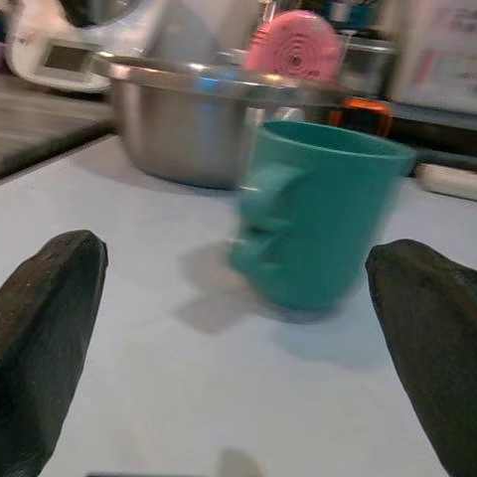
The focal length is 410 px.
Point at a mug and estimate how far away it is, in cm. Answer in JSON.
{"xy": [320, 181], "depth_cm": 18.9}
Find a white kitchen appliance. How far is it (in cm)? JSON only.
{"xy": [56, 35], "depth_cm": 78.4}
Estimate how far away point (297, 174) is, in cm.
18.7
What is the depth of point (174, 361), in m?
0.184
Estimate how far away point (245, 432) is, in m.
0.155
